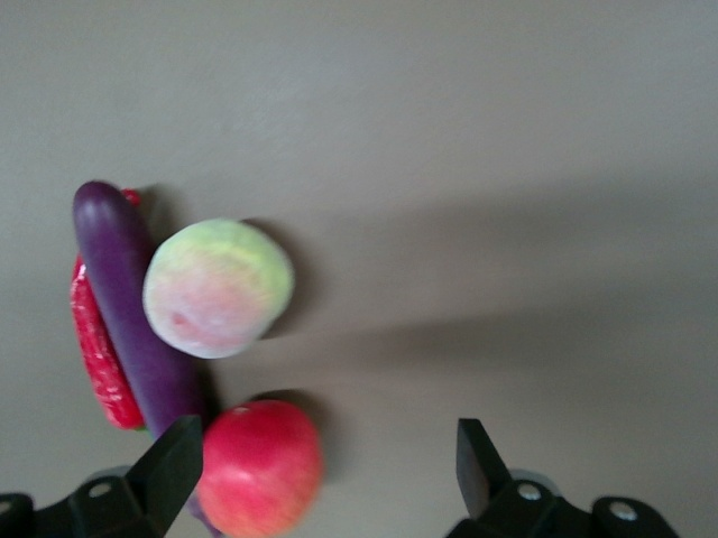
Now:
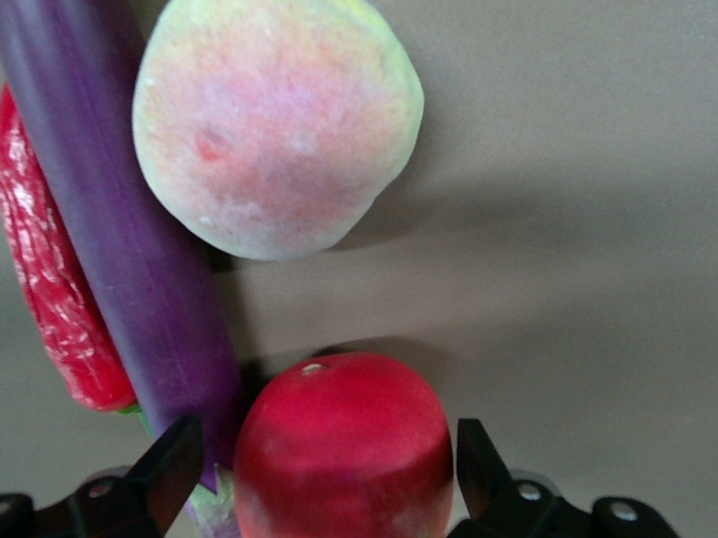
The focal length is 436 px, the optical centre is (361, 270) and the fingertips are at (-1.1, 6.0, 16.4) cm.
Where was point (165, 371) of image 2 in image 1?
[161, 409]
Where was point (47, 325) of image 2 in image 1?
[96, 381]
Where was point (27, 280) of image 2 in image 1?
[86, 356]
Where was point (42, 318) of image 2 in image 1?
[93, 377]
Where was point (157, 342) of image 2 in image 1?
[157, 394]
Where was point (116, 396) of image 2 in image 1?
[133, 421]
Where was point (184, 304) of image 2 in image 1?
[172, 374]
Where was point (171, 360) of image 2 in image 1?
[164, 403]
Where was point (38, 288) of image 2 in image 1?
[92, 361]
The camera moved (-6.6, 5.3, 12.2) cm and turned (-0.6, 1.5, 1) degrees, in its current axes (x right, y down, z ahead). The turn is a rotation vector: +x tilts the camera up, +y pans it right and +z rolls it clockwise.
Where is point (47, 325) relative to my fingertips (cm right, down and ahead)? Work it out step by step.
Same point in image 1: (96, 381)
Lens distortion: small
Corrected for the turn = (96, 381) rotated by (0.6, -1.5, -1) degrees = (83, 383)
Disparity in y = 383 - 325 = 58 px
Pixels from centre = 383 - 270 = 113 px
Depth = (focal length * move down - pixels from centre * move ahead) / disparity = (436 * 5.3 - 113 * 12.2) / 58 = (2310.8 - 1378.6) / 58 = 932.2 / 58 = 16.1 cm
Right of the camera ~ -11.8 cm
Down from the camera ~ 2.0 cm
Offset = (right, down, depth) - fingertips = (-11.8, 2.0, 16.1) - (-1.1, 6.0, 16.4) = (-10.7, -4.0, -0.3) cm
Is that point where the fingertips would close? no
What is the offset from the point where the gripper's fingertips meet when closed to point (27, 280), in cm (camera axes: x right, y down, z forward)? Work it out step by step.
Same point in image 1: (86, 356)
Lens distortion: small
Corrected for the turn = (86, 356) rotated by (0.6, -1.5, -1) degrees = (72, 358)
Disparity in y = 358 - 280 = 78 px
Pixels from centre = 358 - 270 = 88 px
Depth = (focal length * move down - pixels from centre * move ahead) / disparity = (436 * 5.3 - 88 * 12.2) / 78 = (2310.8 - 1073.6) / 78 = 1237.2 / 78 = 15.9 cm
Right of the camera ~ -12.4 cm
Down from the camera ~ 0.4 cm
Offset = (right, down, depth) - fingertips = (-12.4, 0.4, 15.9) - (-1.1, 6.0, 16.4) = (-11.3, -5.6, -0.5) cm
Is that point where the fingertips would close? no
